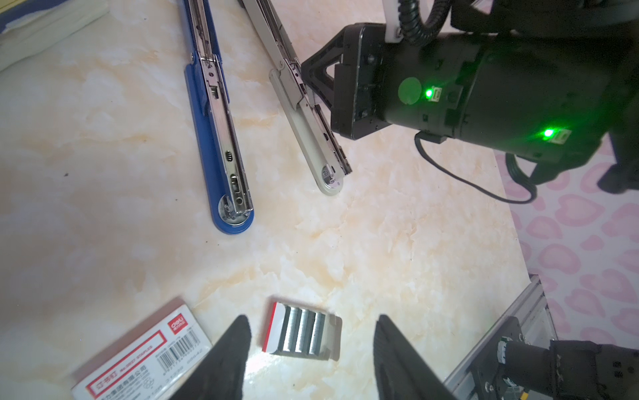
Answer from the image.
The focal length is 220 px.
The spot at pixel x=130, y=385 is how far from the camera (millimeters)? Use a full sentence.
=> The spot at pixel x=130, y=385 is at a depth of 145 millimeters.
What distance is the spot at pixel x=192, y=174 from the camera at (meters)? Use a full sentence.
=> From where the picture was taken, the spot at pixel x=192, y=174 is about 0.200 meters away.
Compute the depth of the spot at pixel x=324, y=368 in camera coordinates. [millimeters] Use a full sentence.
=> The depth of the spot at pixel x=324, y=368 is 229 millimeters.
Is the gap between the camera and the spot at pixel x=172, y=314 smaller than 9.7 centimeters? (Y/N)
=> N
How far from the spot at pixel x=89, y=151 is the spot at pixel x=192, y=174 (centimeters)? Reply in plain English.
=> Straight-line distance, the spot at pixel x=192, y=174 to the spot at pixel x=89, y=151: 6.9 centimeters.
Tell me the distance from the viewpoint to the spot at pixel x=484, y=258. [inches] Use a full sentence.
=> The estimated depth of the spot at pixel x=484, y=258 from the camera is 17.8 inches.
